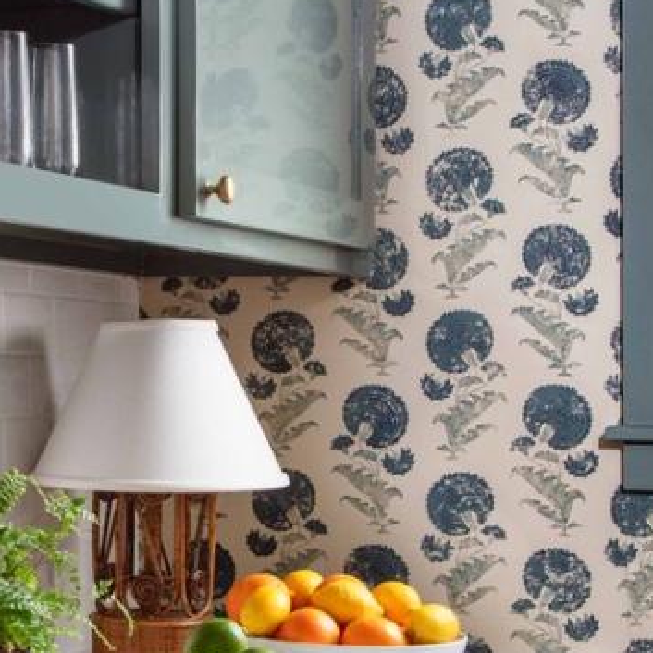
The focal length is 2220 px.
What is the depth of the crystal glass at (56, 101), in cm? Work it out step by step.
Opposite edges: (54, 42), (57, 173)
Real size ≈ 14.1 cm
Size in the image = √((57 − 54)² + (173 − 42)²) = 131 px
Distance = focal length × real size / size in the image = 2220 × 14.1 / 131 = 238.9 cm
